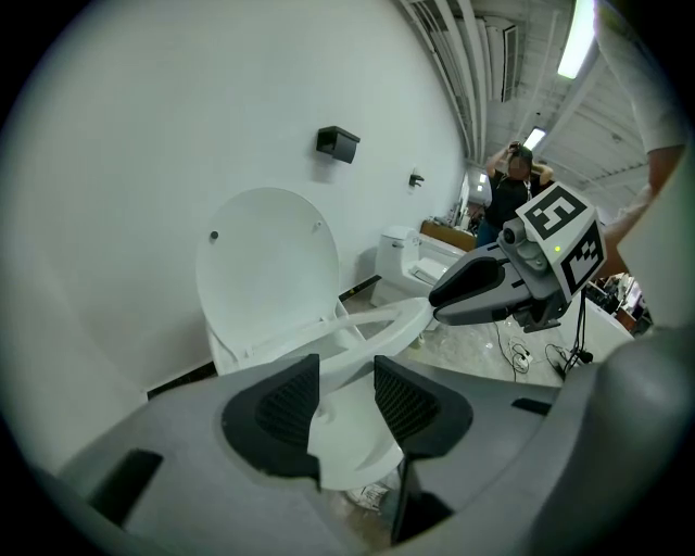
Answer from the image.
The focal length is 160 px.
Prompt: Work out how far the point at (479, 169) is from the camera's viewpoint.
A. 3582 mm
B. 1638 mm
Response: A

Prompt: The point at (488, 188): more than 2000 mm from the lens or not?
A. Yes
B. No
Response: A

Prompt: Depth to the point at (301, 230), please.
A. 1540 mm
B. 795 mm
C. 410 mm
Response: C

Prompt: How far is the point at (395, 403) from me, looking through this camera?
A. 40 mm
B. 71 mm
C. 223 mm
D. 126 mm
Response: B

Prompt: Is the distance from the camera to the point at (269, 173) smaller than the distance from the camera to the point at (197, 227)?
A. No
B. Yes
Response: A

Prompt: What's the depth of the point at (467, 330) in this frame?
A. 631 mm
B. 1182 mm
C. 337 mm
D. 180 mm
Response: B

